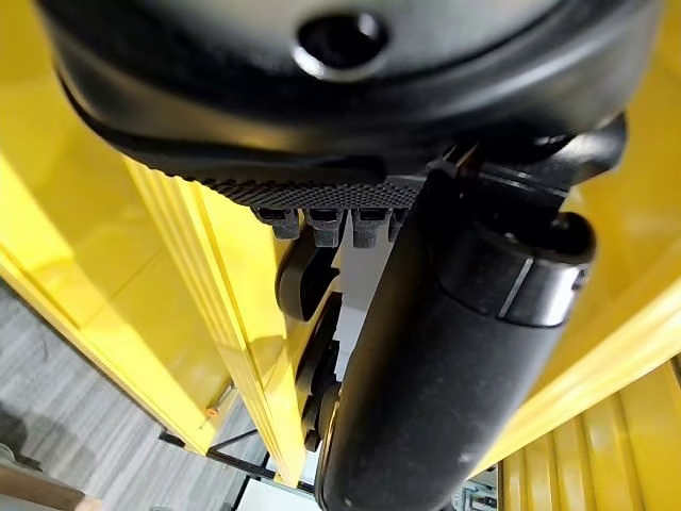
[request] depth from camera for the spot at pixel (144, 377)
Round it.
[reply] It's roughly 0.79 m from the lens.
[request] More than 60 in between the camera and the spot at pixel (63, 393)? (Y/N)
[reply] N.
